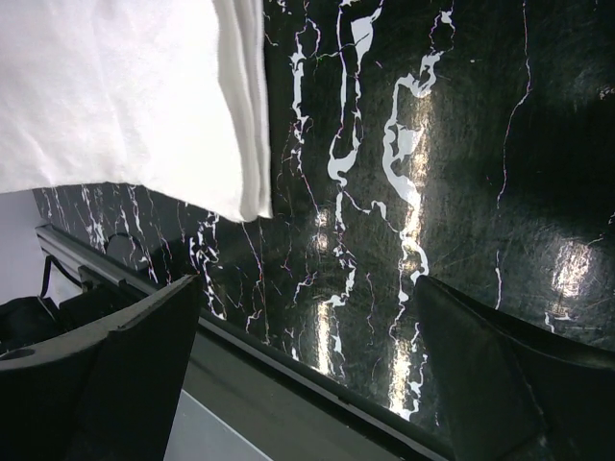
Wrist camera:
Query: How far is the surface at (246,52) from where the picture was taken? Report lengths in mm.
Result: 244 millimeters
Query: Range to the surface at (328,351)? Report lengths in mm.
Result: 304 millimeters
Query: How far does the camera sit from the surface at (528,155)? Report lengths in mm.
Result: 171 millimeters
